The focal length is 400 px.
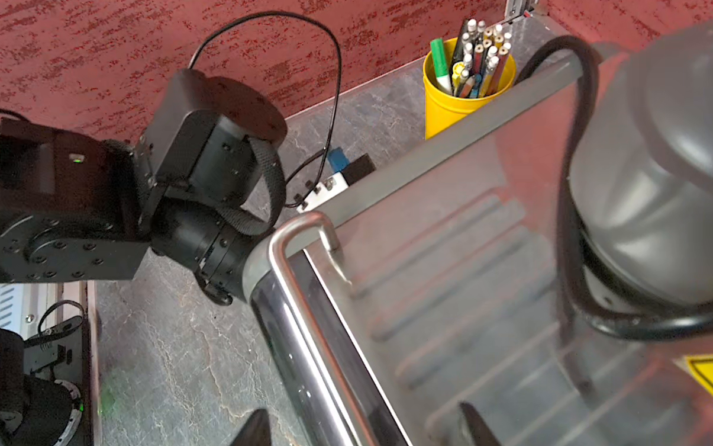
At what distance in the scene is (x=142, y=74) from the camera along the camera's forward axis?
505 mm

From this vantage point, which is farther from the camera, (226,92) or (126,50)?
(126,50)

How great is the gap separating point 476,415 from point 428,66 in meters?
0.398

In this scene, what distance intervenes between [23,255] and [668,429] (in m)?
0.280

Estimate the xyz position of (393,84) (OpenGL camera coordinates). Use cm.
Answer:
(5.4, 19.2, -58.4)

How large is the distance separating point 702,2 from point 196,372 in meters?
0.651

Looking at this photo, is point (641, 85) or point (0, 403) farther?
point (0, 403)

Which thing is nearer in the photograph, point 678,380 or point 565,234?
point 678,380

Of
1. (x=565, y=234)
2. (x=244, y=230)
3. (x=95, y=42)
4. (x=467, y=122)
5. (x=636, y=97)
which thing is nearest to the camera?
(x=636, y=97)

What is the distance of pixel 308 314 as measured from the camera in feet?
0.444

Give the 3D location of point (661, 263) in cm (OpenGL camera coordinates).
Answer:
(8.5, -1.0, -11.2)

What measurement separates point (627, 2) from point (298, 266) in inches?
22.83

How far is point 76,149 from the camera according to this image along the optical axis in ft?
0.785

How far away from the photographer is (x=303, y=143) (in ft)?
1.813

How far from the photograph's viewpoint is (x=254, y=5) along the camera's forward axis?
497 mm

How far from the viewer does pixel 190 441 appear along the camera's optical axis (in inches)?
15.27

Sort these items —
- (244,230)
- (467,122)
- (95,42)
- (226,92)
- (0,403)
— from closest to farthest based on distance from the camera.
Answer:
(467,122)
(226,92)
(244,230)
(0,403)
(95,42)

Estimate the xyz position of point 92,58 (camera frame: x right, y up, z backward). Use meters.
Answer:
(-0.316, 0.183, -0.468)

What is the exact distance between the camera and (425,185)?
16.0 cm

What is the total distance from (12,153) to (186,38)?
0.333 meters

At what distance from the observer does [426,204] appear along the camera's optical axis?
156 mm

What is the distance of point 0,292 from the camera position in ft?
1.658

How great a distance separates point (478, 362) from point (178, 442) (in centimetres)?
37.1
